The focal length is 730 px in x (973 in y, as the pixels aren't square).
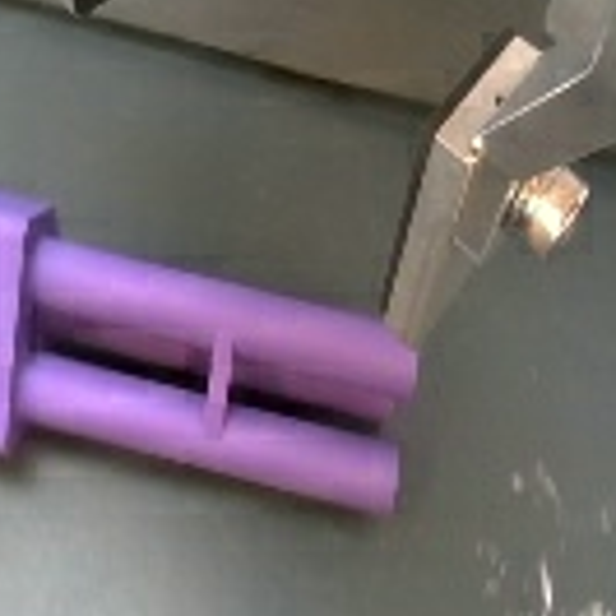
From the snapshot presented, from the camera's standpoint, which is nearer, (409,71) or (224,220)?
(224,220)

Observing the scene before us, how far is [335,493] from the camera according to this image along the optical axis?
0.209m

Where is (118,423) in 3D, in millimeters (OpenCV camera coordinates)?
(-54, 25, 203)

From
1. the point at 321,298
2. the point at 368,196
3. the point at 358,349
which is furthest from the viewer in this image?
the point at 368,196

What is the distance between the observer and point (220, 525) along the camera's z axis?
21.9 cm

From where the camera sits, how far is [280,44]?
28.5cm

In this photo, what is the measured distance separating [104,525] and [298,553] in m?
0.058

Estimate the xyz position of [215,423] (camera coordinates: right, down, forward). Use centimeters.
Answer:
(-2.6, 2.4, 20.3)

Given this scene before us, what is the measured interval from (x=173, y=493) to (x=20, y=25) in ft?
0.558

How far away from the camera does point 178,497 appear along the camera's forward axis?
0.724ft

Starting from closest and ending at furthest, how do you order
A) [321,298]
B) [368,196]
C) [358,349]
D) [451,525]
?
[358,349]
[451,525]
[321,298]
[368,196]

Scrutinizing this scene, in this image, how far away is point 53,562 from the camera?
0.207 meters

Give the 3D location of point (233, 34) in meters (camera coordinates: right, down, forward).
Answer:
(-0.030, -0.082, 0.285)

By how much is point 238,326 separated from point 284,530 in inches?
2.07

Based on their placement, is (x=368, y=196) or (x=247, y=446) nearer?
(x=247, y=446)

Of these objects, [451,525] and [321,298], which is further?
[321,298]

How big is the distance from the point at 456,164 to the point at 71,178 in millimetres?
190

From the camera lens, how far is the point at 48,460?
219 mm

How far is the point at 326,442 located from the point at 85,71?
0.519ft

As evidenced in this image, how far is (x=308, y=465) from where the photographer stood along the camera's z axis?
0.679 ft

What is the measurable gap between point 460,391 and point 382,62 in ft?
0.332

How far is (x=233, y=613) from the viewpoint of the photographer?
0.210 meters

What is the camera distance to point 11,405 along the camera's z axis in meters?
0.197
